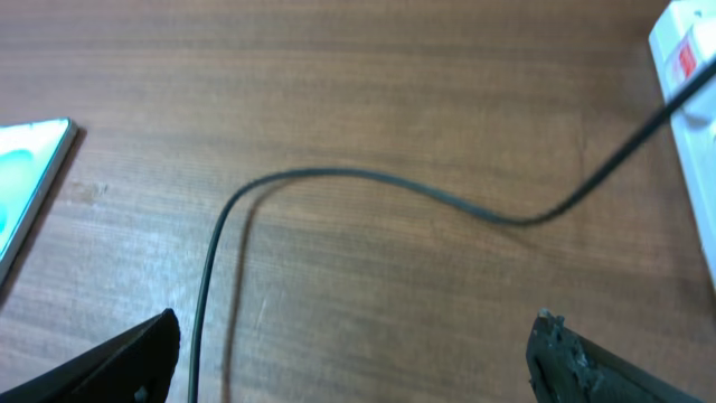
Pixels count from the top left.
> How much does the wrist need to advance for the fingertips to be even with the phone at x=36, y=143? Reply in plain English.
The approach depth from the fingertips to the phone at x=36, y=143 is about 17.6cm.
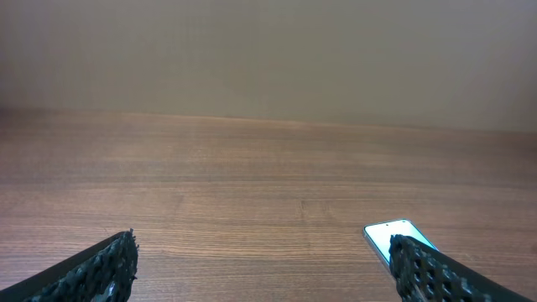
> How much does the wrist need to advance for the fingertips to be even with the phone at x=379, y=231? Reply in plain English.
The approach depth from the fingertips to the phone at x=379, y=231 is about 18.7cm.
